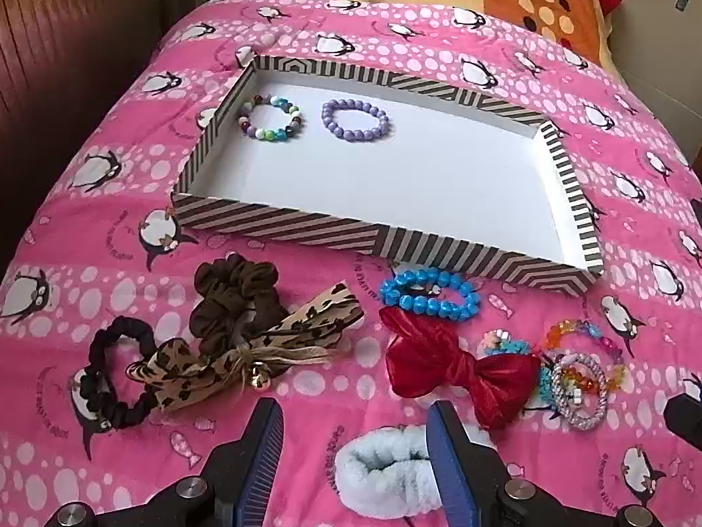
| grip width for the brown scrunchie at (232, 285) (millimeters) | 53 |
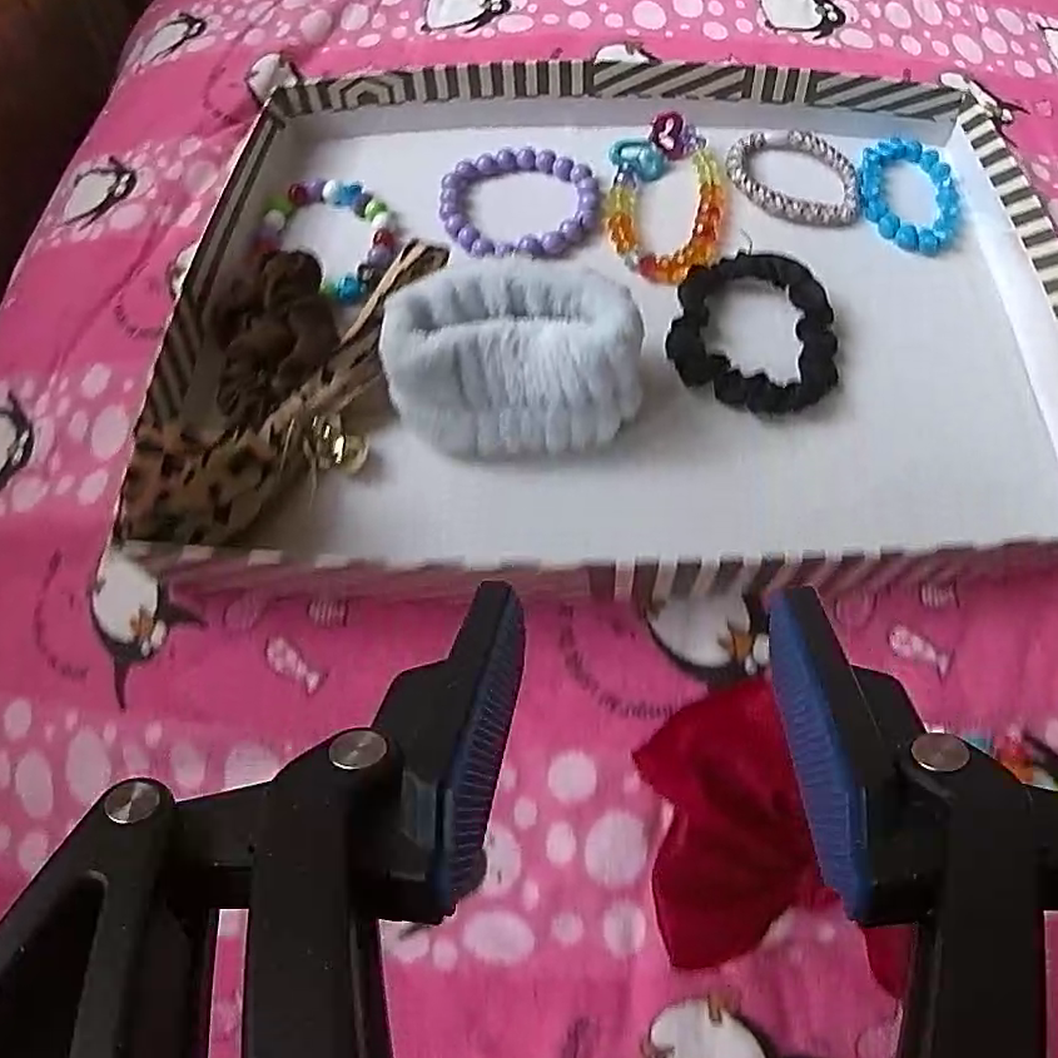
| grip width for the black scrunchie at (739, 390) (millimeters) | 60 |
